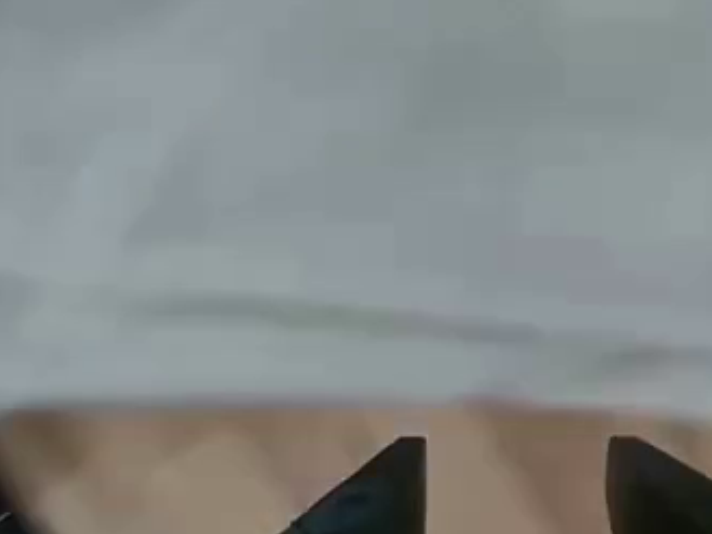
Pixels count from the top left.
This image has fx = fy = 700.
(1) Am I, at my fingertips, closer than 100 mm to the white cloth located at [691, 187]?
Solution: no
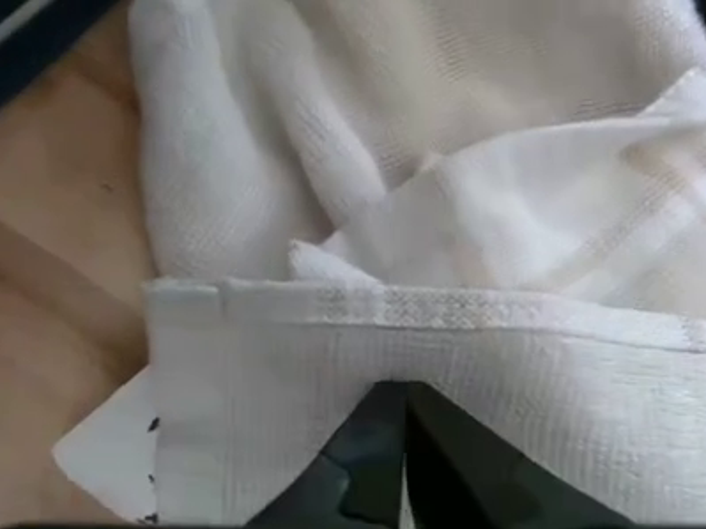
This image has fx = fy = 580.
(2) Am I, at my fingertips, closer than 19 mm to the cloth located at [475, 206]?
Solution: no
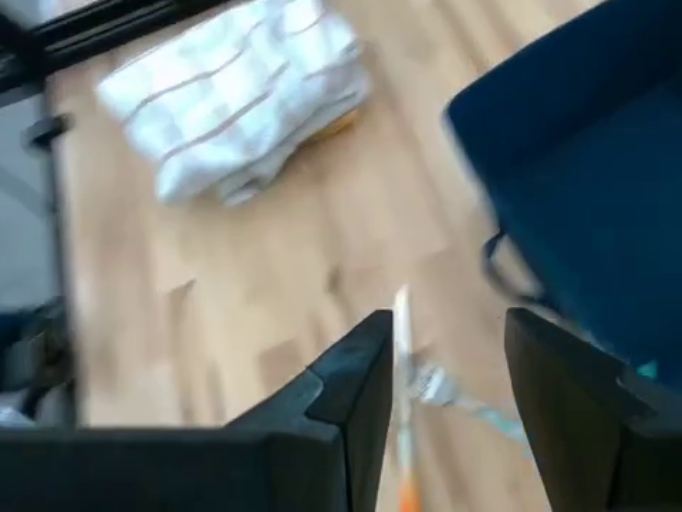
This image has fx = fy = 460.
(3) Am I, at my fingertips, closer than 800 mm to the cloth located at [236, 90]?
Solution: yes
